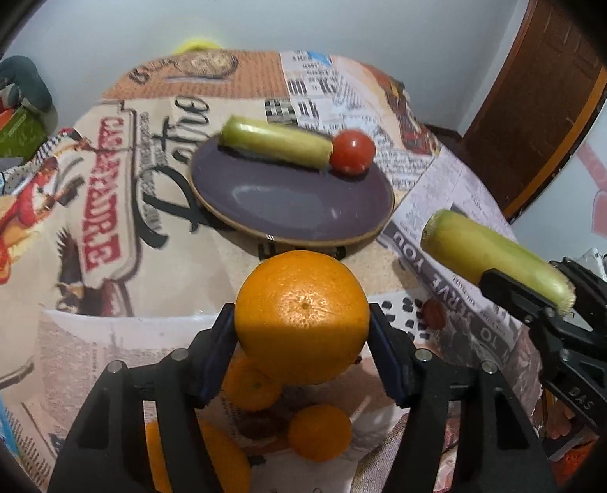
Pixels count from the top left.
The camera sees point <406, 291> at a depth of 18.4 cm.
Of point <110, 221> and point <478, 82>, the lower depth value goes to point <110, 221>.
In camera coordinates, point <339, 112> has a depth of 32.6 cm.
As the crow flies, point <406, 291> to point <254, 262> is 12.5 cm.
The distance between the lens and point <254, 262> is 17.1 cm.
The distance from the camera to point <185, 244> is 16.1 cm.
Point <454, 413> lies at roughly 13.8 cm from the camera.
